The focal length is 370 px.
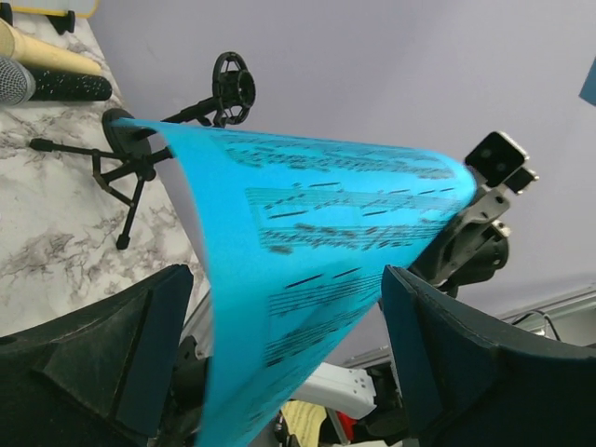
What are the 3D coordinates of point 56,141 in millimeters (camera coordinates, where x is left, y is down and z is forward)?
(321, -114, 473)

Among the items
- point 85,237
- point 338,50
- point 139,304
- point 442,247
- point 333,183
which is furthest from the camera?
point 338,50

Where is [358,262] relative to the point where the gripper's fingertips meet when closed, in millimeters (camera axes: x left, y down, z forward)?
(-31, -5, 4)

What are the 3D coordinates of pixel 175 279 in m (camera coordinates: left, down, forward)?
(0.045, 0.019, 0.131)

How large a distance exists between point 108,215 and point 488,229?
1.602ft

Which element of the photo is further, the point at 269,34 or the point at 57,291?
the point at 269,34

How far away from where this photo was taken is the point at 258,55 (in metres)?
0.68

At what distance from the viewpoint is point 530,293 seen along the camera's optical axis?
2.540ft

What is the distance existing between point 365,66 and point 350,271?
619mm

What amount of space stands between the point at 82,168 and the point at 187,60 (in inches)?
12.46

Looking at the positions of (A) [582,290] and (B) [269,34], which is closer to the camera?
(B) [269,34]

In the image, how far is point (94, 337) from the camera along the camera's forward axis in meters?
0.08

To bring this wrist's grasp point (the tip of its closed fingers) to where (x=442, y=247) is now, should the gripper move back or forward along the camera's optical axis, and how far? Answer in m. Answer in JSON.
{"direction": "forward", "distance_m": 0.106}

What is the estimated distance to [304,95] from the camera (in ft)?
2.28

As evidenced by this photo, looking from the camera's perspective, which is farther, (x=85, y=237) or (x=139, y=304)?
(x=85, y=237)

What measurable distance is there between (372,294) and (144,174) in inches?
17.24

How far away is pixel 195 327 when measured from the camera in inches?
25.67

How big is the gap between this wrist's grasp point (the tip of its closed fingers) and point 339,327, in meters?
0.03

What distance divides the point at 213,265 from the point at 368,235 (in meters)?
0.07

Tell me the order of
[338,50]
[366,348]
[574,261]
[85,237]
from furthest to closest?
[366,348] → [574,261] → [338,50] → [85,237]

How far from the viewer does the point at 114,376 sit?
0.09 m

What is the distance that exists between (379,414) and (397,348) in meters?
0.50

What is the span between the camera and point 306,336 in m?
0.14

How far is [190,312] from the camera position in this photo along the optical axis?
654 millimetres

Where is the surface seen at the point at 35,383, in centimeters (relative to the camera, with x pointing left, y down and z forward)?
(4.6, 2.7, 6.3)

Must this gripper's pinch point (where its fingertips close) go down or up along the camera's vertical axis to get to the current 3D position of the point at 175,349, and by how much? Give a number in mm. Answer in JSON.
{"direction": "down", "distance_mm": 25}

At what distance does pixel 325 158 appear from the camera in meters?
0.16
